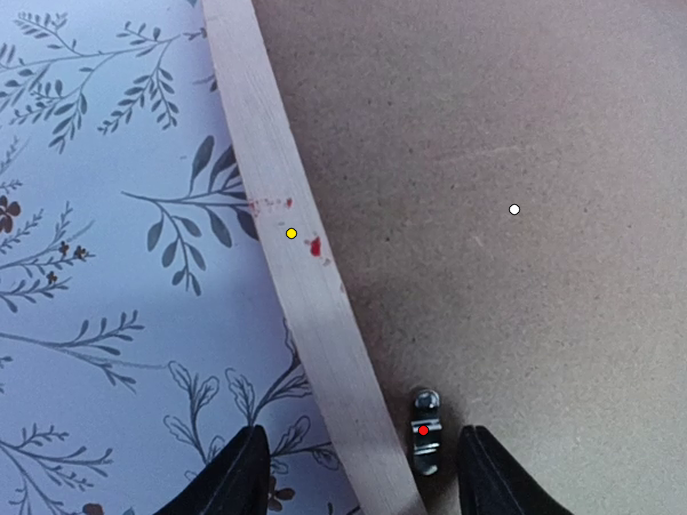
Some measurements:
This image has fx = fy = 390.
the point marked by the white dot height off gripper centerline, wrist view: Up by 1.9 in
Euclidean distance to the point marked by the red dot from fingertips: 0.7 in
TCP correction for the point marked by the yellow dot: Left by 0.6 in; up by 2.1 in
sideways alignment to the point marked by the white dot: Right by 1.8 in
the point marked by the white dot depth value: 4.5 in
